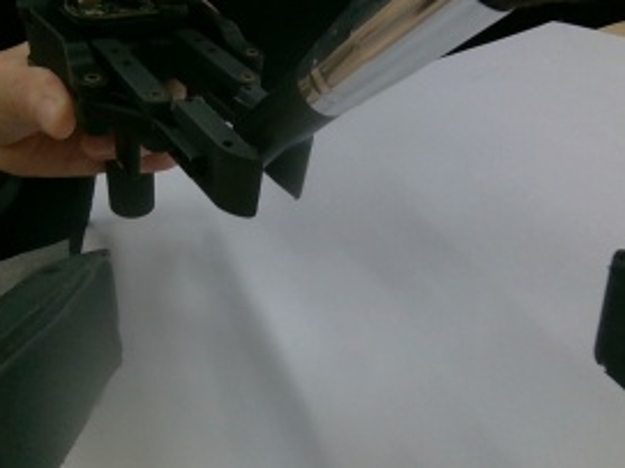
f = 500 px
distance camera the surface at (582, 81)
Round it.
41 cm.
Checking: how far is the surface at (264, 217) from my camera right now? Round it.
35 cm from the camera.
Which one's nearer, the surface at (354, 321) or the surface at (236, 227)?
I'd say the surface at (354, 321).
